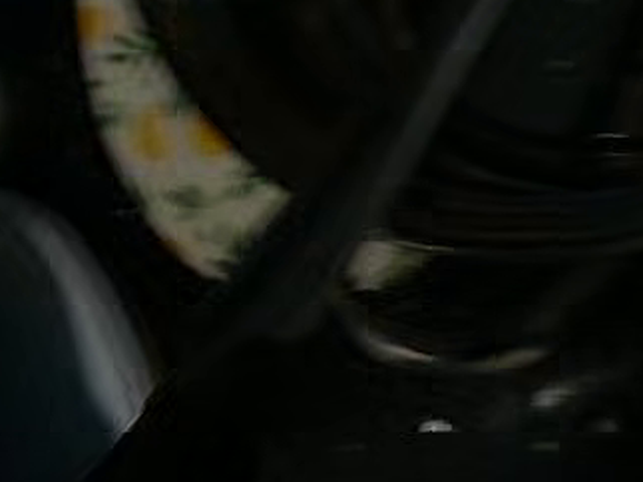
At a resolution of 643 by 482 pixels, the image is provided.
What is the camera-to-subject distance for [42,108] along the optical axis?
0.325 meters

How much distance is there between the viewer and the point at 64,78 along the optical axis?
31.6cm

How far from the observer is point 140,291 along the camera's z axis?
11.38 inches

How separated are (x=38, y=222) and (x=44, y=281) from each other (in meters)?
0.024

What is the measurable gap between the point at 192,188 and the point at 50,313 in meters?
0.078

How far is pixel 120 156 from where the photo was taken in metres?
0.279

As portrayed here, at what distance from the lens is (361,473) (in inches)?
6.73

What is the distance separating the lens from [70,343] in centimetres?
28.7

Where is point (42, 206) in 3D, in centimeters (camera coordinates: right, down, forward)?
(-10.5, -1.3, 32.5)

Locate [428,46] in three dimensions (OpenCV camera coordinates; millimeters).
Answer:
(15, -27, 111)

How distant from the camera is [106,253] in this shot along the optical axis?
0.986 feet

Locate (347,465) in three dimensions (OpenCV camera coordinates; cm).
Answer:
(0.6, 5.2, 18.5)

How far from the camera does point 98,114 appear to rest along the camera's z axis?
29.5cm

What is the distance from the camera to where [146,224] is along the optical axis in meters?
0.286
